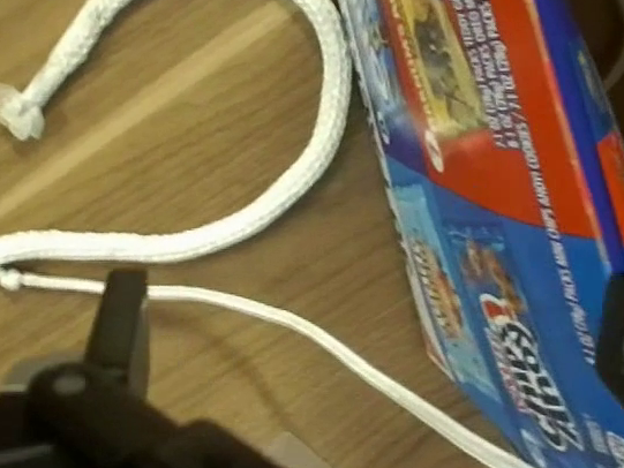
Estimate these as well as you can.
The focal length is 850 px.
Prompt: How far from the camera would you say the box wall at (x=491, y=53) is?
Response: Estimated at 8.6 inches.

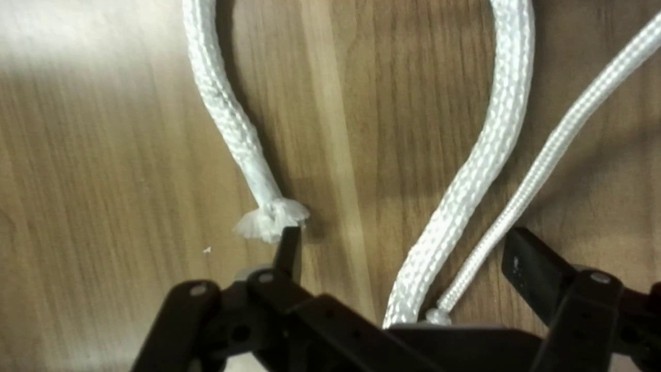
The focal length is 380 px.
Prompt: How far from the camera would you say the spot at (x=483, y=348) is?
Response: Estimated at 3.5 inches.

